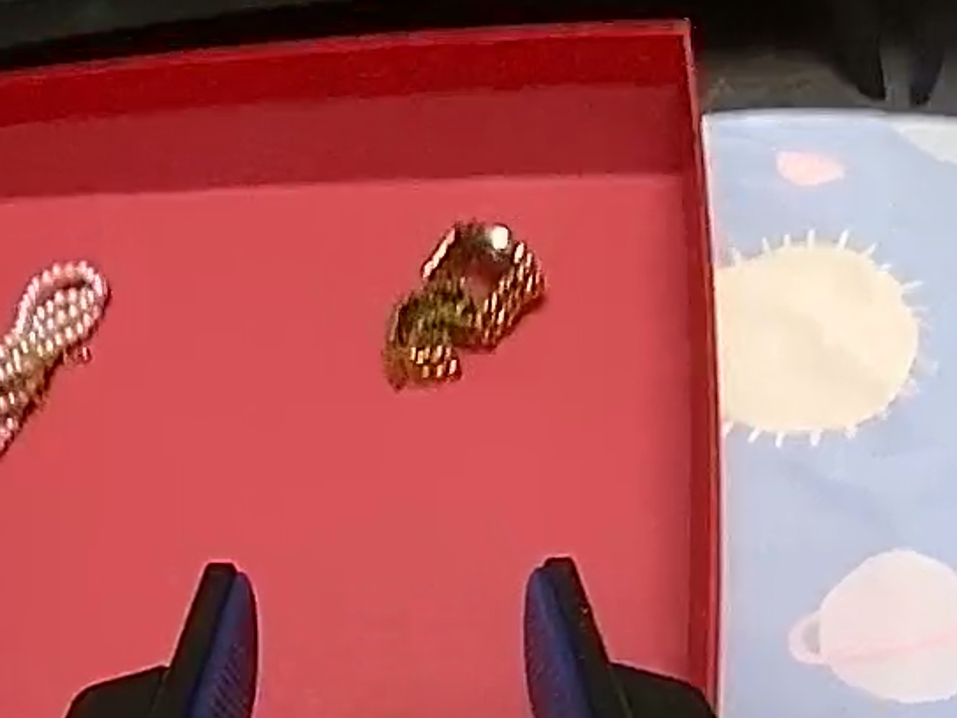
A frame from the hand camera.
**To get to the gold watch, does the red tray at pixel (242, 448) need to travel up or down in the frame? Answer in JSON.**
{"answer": "up"}

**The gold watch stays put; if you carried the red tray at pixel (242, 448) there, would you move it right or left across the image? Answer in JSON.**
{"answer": "right"}

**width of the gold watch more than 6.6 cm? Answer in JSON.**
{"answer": false}

